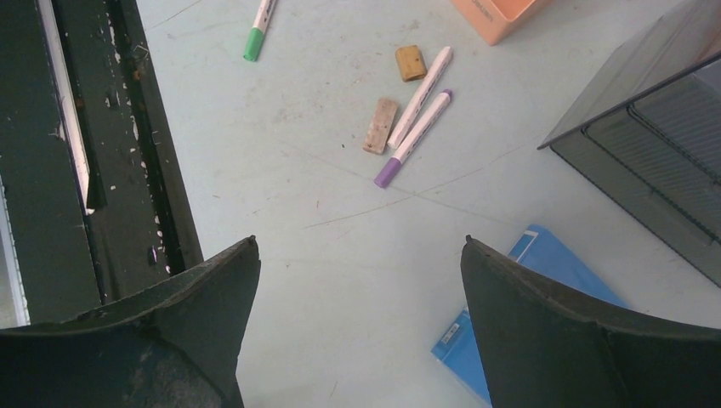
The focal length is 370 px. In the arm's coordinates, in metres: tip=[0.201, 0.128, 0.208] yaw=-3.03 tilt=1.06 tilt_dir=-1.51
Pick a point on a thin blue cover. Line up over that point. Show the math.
Thin blue cover: at (539, 251)
Spot straight below the gripper: (340, 256)
Offset right in the image ≈ 0.187 m
Offset up in the image ≈ 0.004 m
Image right, in the arm's axes = (cos(yaw), sin(yaw)) = (cos(-3.03), sin(-3.03)) = (-0.994, -0.111)
Image up, in the arm's axes = (-sin(yaw), cos(yaw)) = (0.111, -0.994)
Move = offset right × image right + offset up × image up = 0.187 × (-0.994, -0.111) + 0.004 × (0.111, -0.994) = (-0.185, -0.025) m
Goal = tip + move = (0.201, 0.128) + (-0.185, -0.025) = (0.016, 0.103) m
Length of the move = √((-0.185)² + (-0.025)²) = 0.187 m
Lined up already (within 0.02 m)? 0.187 ≥ 0.02, so no
